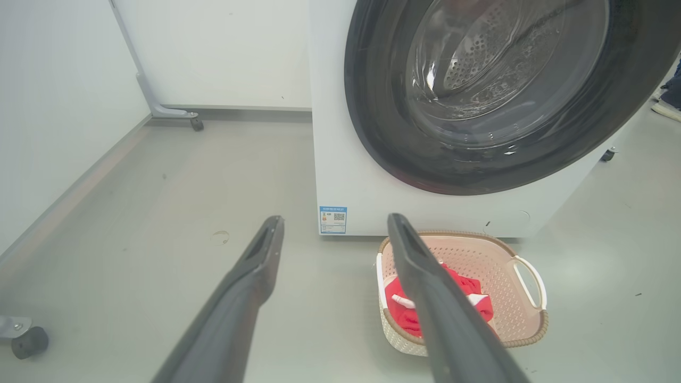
point (154, 173) distance to camera: 950mm.
depth reading for point (555, 45): 393mm.
estimated depth of point (480, 32): 392mm.
measured depth of point (288, 29): 948mm.
point (565, 206) observed depth: 884mm.
